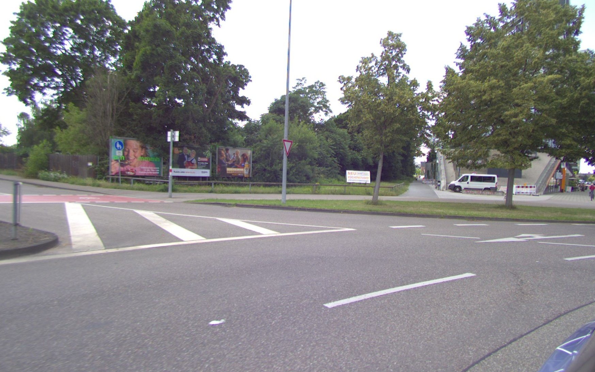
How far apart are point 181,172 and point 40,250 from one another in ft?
73.7

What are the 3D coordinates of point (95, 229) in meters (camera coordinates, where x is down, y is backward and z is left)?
(1.01, -8.09, 4.83)

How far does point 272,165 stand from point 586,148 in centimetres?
2291

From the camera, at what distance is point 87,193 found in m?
17.7

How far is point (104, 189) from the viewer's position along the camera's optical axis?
66.0ft

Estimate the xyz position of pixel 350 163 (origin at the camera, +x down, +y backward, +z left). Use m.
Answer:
(-3.59, -56.24, -8.76)

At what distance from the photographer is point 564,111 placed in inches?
758

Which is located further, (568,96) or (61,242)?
(568,96)

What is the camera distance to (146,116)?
86.1 feet

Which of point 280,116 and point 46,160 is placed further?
point 280,116

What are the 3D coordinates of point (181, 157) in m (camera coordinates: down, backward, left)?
(-2.23, -27.63, 9.46)

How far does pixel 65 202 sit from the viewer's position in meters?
13.3

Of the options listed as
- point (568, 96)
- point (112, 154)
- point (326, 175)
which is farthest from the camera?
point (326, 175)

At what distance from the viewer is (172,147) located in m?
27.0

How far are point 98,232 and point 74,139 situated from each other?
27.2 m

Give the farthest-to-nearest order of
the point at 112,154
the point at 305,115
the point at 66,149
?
1. the point at 305,115
2. the point at 66,149
3. the point at 112,154

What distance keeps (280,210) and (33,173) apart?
2469 centimetres

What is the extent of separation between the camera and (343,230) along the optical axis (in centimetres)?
948

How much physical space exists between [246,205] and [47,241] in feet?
31.1

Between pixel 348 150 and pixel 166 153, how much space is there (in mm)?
32175

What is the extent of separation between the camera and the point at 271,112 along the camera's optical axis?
45554 mm

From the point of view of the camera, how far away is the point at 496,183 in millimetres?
37852
